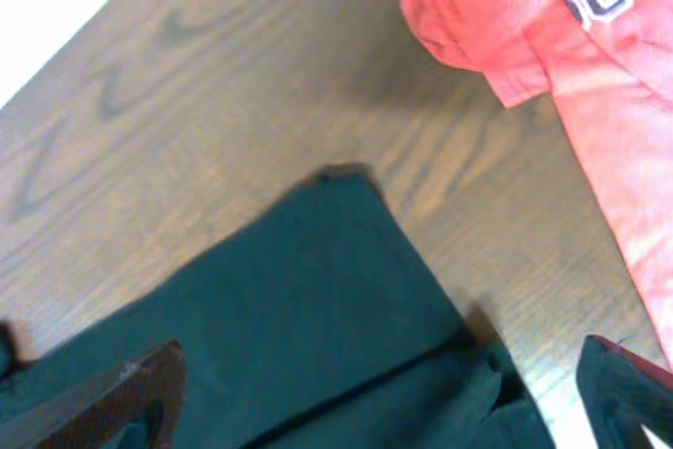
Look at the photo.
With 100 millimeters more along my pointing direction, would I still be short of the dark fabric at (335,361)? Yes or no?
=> Yes.
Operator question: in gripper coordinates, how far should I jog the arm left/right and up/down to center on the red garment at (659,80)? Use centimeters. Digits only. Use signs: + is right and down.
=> 18.0, -4.7
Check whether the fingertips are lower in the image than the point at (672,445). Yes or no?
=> No.
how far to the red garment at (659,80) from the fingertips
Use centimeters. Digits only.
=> 27.5
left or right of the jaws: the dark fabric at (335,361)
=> left
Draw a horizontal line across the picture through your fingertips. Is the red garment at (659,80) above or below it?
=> Above.
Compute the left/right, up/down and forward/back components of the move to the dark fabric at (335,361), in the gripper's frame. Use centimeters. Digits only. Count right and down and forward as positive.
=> -3.2, 14.9, 16.1
